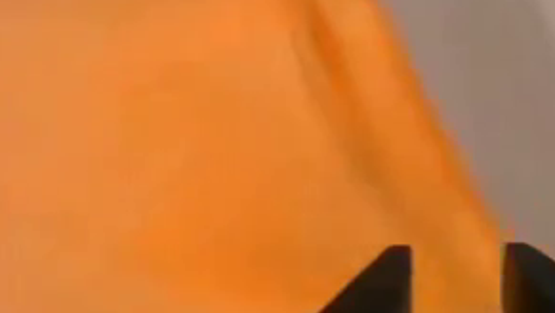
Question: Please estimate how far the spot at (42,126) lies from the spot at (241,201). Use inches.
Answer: 2.4 inches.

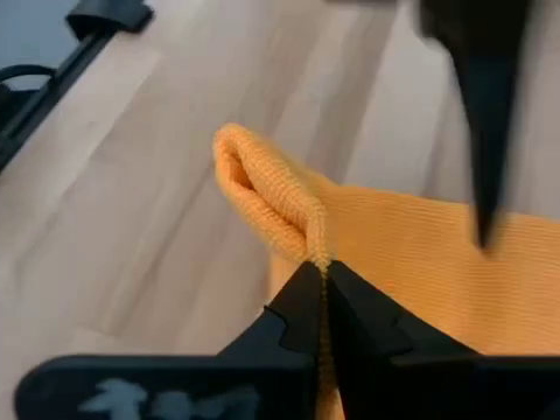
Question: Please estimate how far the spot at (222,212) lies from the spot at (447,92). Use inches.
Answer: 6.0 inches.

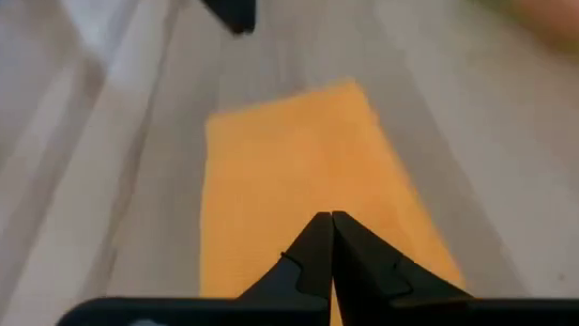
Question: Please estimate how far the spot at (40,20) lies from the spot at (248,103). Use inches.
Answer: 11.5 inches.

